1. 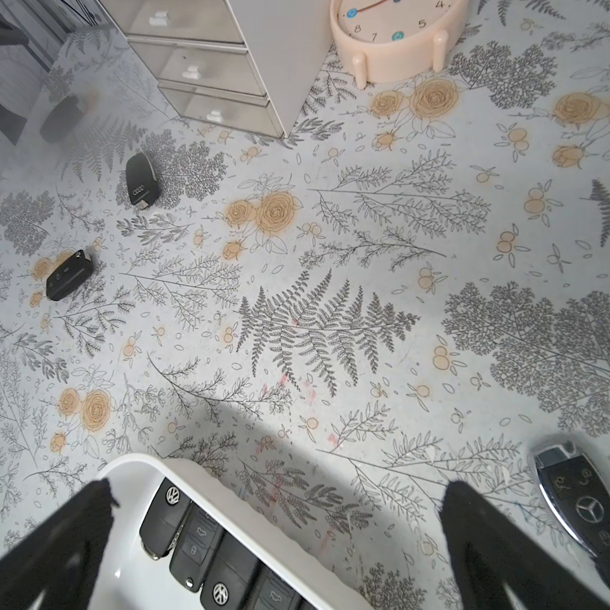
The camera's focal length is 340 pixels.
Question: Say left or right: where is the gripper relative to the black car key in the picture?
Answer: right

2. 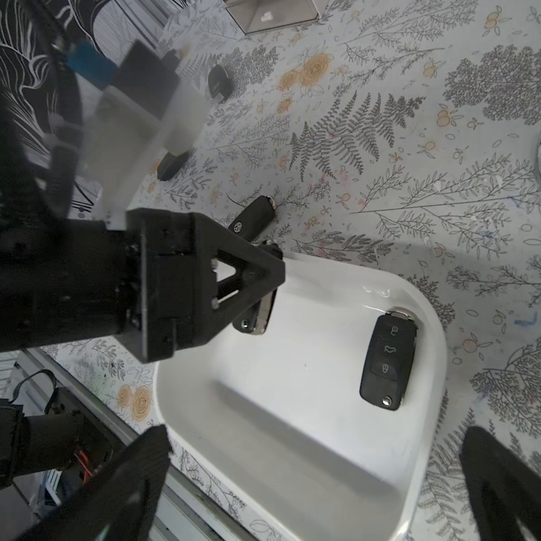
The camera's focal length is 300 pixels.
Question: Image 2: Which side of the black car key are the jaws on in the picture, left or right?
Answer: left

